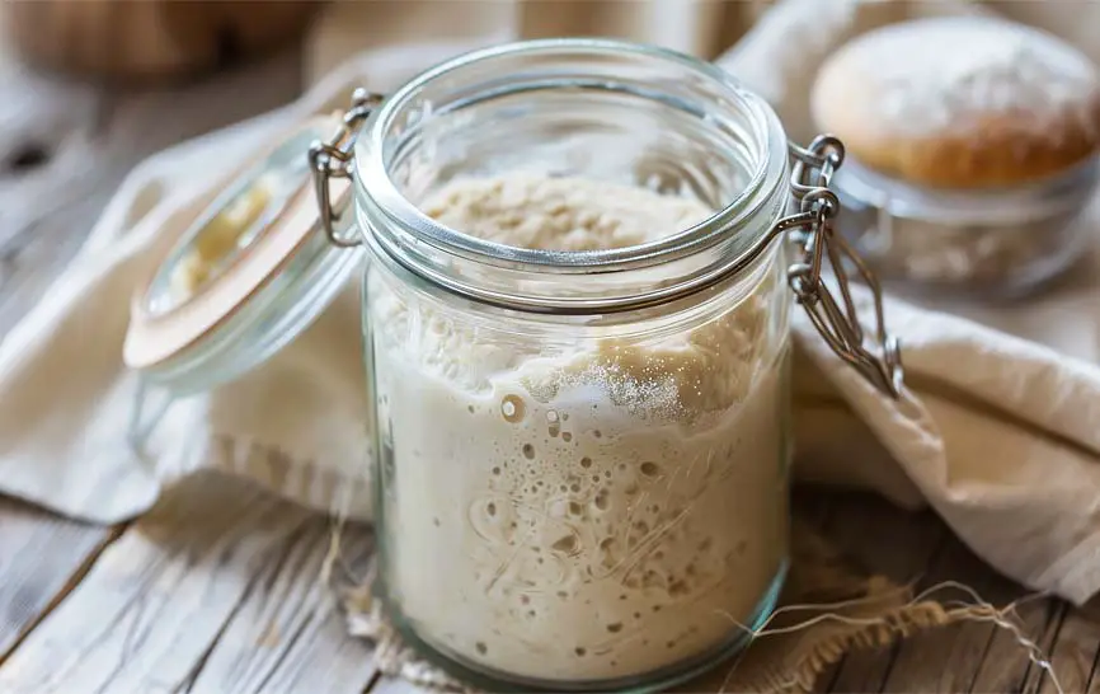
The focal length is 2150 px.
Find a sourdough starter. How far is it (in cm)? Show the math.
Position in the image: (578, 459)
Opposite edges: (529, 177), (616, 676)
Apparent size = sqrt((616 - 529)^2 + (676 - 177)^2) = 507 px
Actual size: about 11.2 cm
Depth = focal length * actual size / apparent size = 2150 * 11.2 / 507 = 47.5 cm
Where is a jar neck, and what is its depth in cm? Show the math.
Position in the image: (576, 139)
Opposite edges: (358, 169), (785, 169)
Apparent size = 785 - 358 = 427 px
Actual size: about 9.9 cm
Depth = focal length * actual size / apparent size = 2150 * 9.9 / 427 = 49.8 cm
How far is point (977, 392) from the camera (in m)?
0.52
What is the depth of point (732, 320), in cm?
46.1
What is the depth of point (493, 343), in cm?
45.5
